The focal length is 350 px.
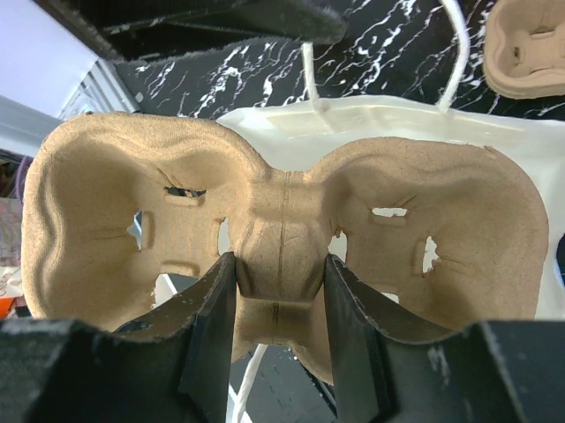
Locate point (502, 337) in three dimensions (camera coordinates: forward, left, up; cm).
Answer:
(3.3, -2.1, -1.2)

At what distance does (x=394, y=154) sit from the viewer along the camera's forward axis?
0.134 m

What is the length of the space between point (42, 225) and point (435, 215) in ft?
0.556

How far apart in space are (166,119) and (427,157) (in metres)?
0.103

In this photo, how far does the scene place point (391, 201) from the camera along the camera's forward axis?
156mm

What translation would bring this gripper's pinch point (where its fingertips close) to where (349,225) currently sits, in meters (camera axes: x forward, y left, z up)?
(0.020, -0.033, 0.015)

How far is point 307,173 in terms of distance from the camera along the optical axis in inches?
5.39

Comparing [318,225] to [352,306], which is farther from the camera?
[318,225]

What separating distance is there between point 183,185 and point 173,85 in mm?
546

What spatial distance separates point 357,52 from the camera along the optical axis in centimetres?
48.0

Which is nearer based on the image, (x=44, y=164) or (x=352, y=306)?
(x=352, y=306)

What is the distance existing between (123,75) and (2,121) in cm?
39.0

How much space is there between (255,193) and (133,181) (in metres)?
0.066

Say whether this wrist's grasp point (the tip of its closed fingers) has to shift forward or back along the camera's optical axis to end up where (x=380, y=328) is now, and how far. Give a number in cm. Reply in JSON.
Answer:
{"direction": "back", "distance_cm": 7.9}

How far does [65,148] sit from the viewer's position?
0.137 metres

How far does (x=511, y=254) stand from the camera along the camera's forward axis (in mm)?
138

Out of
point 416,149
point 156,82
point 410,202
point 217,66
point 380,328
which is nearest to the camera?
point 380,328

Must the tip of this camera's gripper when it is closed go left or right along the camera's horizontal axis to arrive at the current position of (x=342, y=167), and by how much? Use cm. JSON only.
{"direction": "right", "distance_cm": 2.4}

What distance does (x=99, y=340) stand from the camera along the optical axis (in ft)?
0.130

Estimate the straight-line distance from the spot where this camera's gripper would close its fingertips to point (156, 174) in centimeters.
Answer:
6.9

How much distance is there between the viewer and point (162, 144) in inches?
5.38

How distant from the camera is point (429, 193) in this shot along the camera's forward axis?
0.144 metres

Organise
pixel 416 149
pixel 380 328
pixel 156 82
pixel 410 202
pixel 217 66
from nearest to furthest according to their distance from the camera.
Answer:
pixel 380 328 < pixel 416 149 < pixel 410 202 < pixel 217 66 < pixel 156 82

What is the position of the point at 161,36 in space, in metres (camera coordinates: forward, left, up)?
(0.125, 0.046, 0.065)

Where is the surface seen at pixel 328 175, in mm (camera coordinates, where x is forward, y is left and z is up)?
(136, -17, 15)

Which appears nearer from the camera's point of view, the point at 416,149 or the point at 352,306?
the point at 352,306

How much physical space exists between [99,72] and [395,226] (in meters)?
0.790
